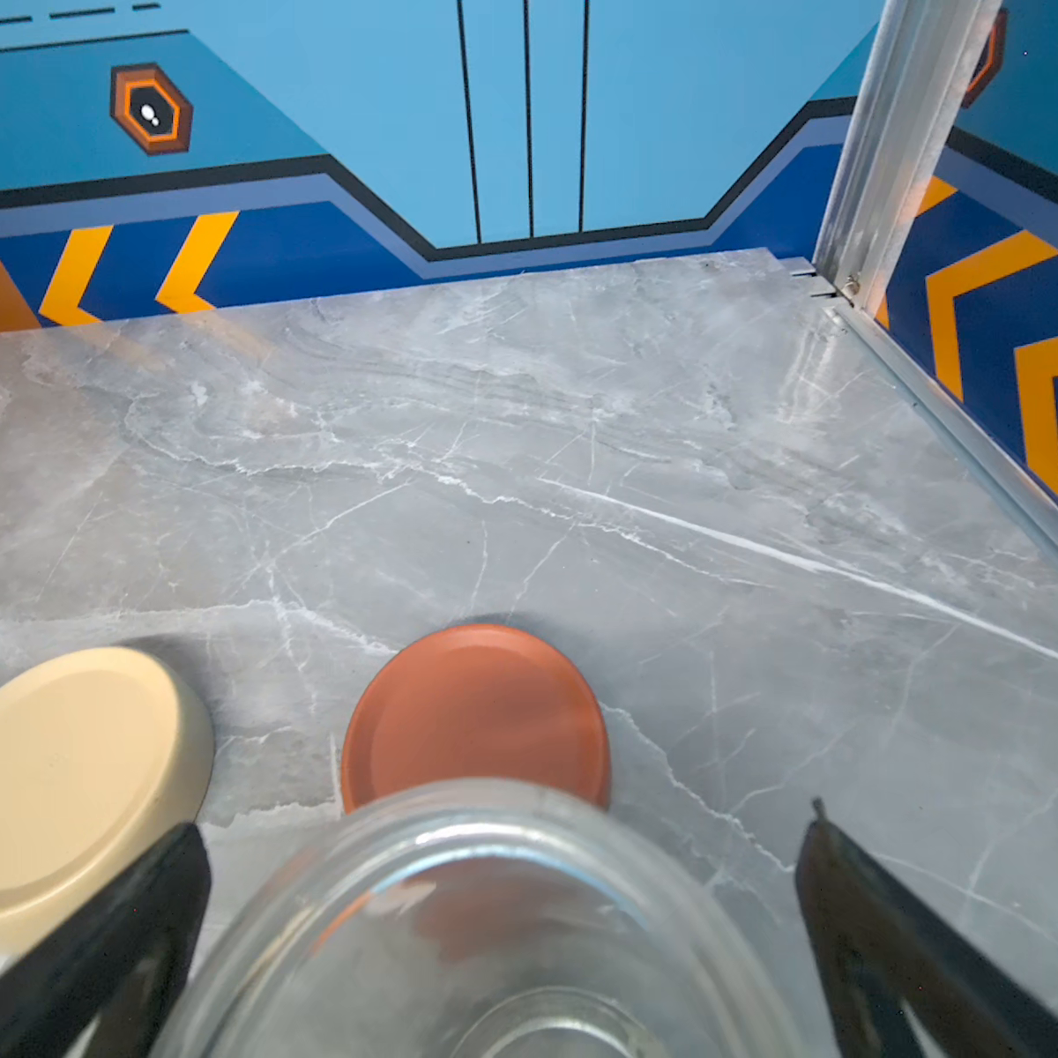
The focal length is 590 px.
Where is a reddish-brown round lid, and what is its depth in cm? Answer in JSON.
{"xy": [481, 703], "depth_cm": 19.3}
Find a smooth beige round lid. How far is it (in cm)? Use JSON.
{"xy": [70, 769], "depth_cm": 18.5}
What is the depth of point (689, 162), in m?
0.412
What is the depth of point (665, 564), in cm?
24.6
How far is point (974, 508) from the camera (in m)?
0.254
